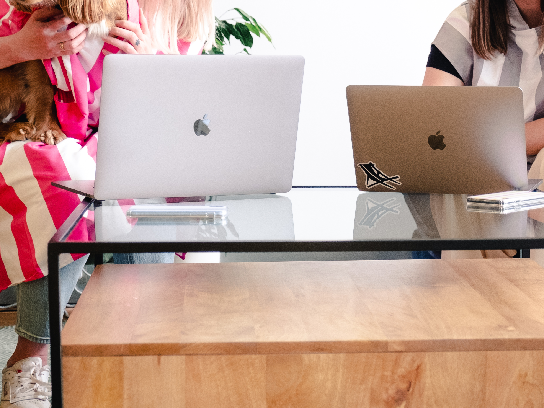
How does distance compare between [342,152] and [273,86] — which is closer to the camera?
[273,86]

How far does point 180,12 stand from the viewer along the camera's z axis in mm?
2288

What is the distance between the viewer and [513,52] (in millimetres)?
2273

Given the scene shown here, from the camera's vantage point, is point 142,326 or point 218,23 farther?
point 218,23

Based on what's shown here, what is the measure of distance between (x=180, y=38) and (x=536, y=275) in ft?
3.66

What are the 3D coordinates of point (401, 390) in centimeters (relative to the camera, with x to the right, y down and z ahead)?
(17, 24, 121)

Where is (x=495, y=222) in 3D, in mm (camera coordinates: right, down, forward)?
(340, 29, 1380)

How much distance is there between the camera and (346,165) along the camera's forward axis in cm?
340

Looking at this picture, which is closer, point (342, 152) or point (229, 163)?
point (229, 163)

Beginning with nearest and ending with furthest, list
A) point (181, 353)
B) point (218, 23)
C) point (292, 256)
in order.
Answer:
point (181, 353) < point (292, 256) < point (218, 23)

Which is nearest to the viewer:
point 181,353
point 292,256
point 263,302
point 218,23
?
point 181,353

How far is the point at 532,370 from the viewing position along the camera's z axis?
121 centimetres

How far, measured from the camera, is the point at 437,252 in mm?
1694

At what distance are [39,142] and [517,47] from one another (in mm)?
1183

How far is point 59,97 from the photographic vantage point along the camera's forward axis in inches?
80.4

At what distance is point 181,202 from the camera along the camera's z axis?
165 centimetres

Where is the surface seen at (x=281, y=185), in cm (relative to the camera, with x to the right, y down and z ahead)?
(2, -4, 171)

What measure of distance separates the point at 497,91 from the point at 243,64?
44 cm

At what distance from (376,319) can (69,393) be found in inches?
16.6

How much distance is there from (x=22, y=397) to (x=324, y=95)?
5.99ft

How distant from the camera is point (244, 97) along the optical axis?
158 cm

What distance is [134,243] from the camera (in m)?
1.24

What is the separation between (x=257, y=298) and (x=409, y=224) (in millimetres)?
268
